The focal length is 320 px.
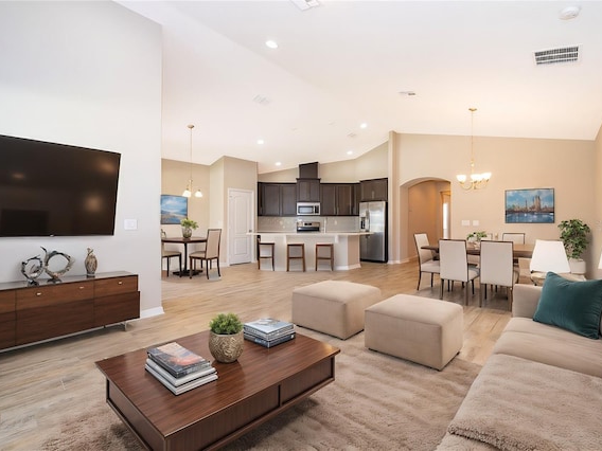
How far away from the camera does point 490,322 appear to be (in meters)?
3.81

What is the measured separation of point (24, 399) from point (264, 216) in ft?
27.2

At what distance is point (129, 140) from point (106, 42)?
1.08 metres

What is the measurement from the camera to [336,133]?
324 inches

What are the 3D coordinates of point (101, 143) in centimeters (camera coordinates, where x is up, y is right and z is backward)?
(93, -226, -354)

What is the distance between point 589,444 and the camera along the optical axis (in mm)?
1130

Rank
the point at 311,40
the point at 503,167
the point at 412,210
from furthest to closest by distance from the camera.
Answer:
the point at 412,210
the point at 503,167
the point at 311,40

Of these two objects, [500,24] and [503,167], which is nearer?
[500,24]

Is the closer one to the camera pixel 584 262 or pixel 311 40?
pixel 311 40

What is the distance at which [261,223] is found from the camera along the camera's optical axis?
10.3 m

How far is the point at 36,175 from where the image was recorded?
3092mm

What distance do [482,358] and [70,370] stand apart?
3.50 metres

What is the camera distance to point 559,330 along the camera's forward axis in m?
2.27

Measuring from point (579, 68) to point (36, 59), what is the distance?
562 cm

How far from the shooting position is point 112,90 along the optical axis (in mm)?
3621

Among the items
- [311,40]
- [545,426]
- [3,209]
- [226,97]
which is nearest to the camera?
[545,426]

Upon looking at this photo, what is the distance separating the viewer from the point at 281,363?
189cm

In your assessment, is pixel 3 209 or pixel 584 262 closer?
pixel 3 209

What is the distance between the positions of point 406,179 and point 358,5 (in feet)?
20.0

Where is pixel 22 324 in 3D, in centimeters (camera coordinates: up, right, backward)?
(-89, -249, -279)

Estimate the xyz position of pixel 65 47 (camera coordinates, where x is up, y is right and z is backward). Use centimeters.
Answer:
(186, -246, -327)

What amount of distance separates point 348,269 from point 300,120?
374 cm

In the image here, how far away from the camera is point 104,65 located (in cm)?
355
